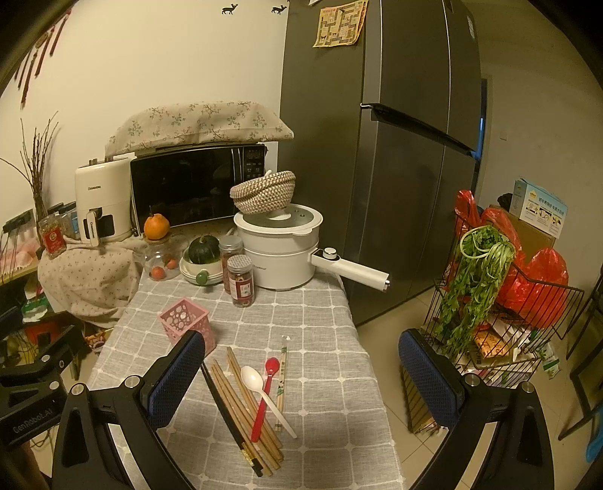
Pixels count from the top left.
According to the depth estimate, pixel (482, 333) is 32.6 centimeters from the camera.
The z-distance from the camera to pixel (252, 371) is 37.8 centimeters.
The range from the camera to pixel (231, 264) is 49.7 centimeters.
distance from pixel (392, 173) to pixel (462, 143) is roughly 54.6 centimeters
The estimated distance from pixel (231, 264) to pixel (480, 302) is 48.7 centimeters.
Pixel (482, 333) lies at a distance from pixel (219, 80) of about 123.0 centimeters.
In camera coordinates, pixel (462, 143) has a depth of 74.7 centimeters.
